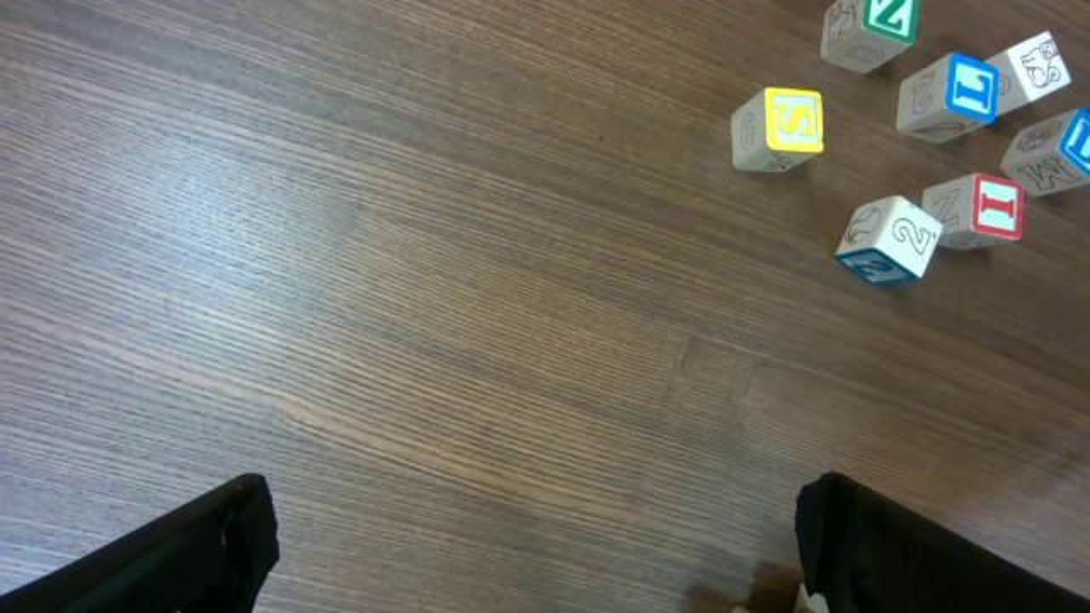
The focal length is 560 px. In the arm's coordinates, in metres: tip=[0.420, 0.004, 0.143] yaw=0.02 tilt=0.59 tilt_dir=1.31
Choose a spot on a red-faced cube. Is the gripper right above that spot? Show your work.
Red-faced cube: at (978, 203)
Where the gripper would land: (480, 419)
Offset right in the picture ≈ 0.240 m
Offset up in the picture ≈ 0.107 m
Picture right, in the arm's axes = (cos(yaw), sin(yaw)) = (cos(0.02), sin(0.02)) = (1.000, 0.020)
Picture up, in the arm's axes = (-sin(yaw), cos(yaw)) = (-0.020, 1.000)
Move = offset right × picture right + offset up × picture up = 0.240 × (1.000, 0.020) + 0.107 × (-0.020, 1.000) = (0.238, 0.112) m
Goal = tip + move = (0.420, 0.004) + (0.238, 0.112) = (0.658, 0.116) m
Length of the move = √(0.238² + 0.112²) = 0.263 m
Lined up (within 0.02 m)? 0.263 ≥ 0.02, so no
